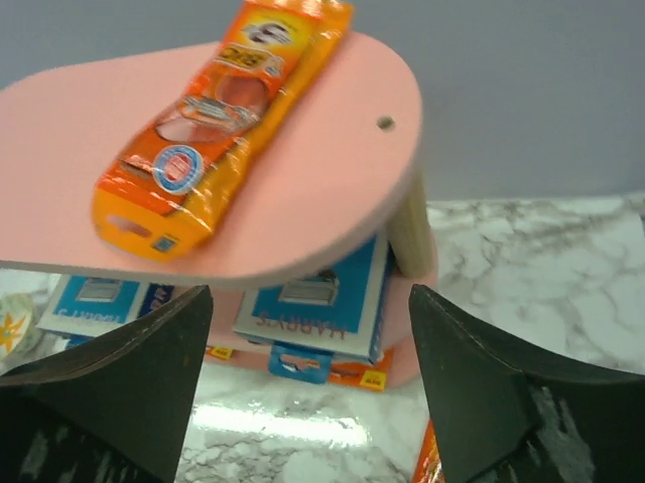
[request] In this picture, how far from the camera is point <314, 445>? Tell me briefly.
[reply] Roughly 0.475m from the viewpoint.
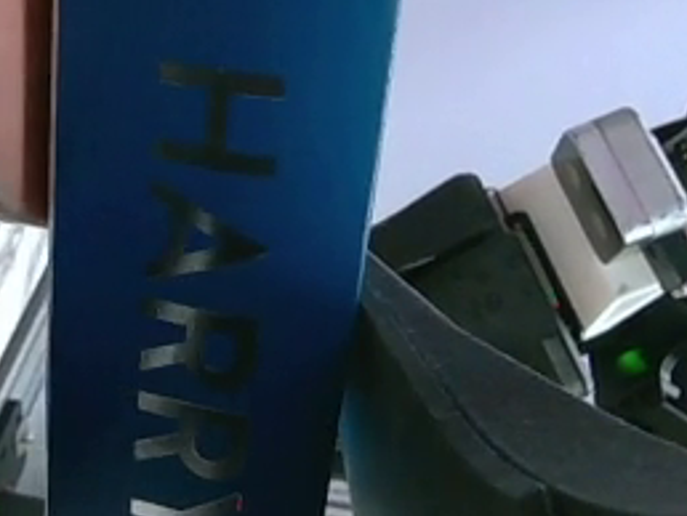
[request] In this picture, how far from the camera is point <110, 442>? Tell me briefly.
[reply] Roughly 0.120m from the viewpoint.
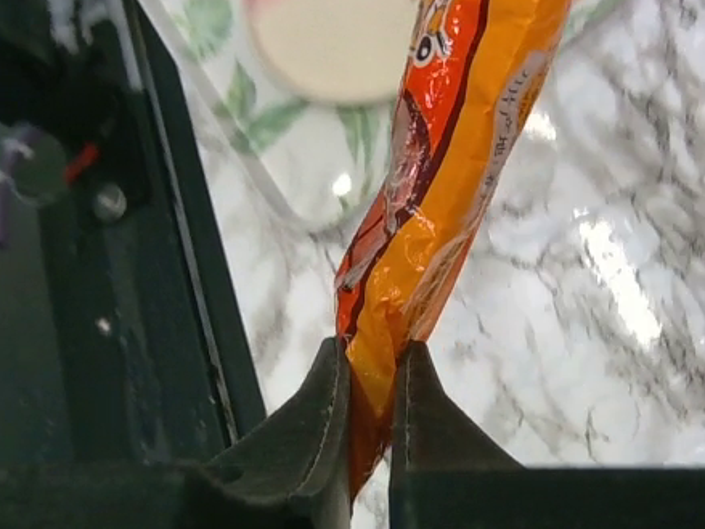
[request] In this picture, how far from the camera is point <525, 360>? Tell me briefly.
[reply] Roughly 0.369m from the viewpoint.
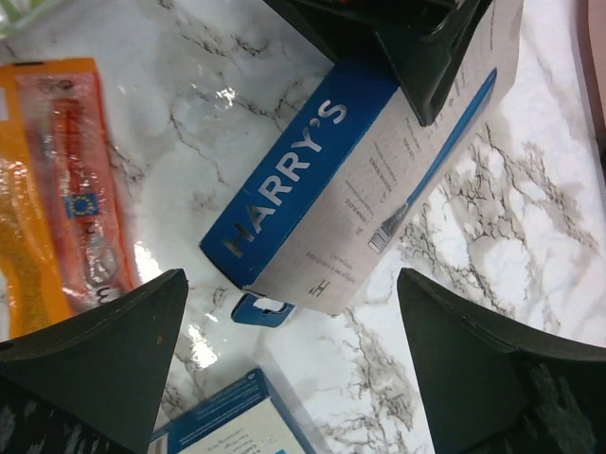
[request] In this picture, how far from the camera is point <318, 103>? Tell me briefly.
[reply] Roughly 0.149m from the viewpoint.
